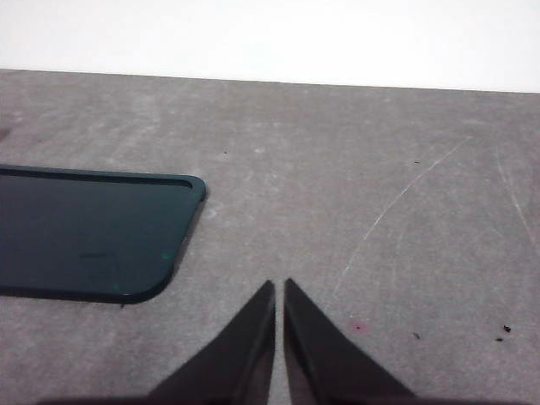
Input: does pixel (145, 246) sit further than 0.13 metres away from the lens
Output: Yes
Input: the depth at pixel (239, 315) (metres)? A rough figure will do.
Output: 0.10 metres
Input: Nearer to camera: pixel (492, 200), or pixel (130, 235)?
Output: Pixel (130, 235)
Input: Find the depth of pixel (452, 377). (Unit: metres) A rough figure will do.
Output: 0.23 metres
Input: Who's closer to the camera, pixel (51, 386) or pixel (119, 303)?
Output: Pixel (51, 386)
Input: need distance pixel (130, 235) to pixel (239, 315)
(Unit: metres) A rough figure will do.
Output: 0.25 metres
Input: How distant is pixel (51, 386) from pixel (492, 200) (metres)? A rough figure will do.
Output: 0.40 metres
